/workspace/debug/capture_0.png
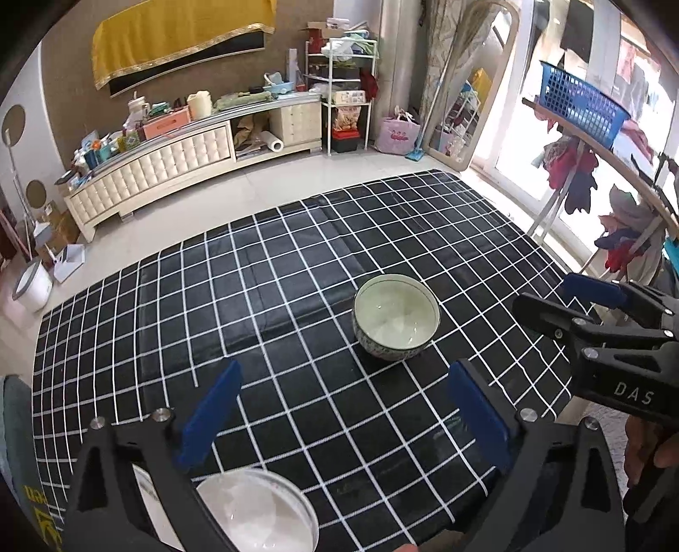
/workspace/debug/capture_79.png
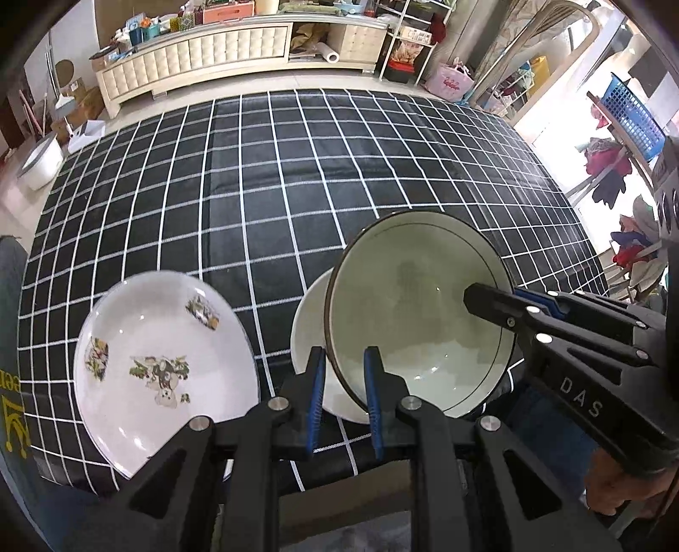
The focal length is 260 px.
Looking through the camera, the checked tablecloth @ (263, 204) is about 25.9 centimeters away.
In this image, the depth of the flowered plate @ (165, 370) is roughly 16.1 centimeters.
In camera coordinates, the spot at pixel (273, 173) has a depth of 27.8 centimeters.
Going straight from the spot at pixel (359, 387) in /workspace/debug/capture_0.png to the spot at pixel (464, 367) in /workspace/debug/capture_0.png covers 19.6 centimeters.
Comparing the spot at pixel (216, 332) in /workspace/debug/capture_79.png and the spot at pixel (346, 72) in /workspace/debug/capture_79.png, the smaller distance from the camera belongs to the spot at pixel (216, 332) in /workspace/debug/capture_79.png.
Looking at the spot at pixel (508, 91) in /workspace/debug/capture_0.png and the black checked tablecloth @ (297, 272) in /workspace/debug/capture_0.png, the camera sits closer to the black checked tablecloth @ (297, 272) in /workspace/debug/capture_0.png.
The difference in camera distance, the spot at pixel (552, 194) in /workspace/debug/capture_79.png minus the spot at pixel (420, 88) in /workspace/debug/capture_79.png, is -89.2 centimeters.
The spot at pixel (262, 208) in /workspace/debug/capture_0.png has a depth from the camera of 114.1 centimeters.
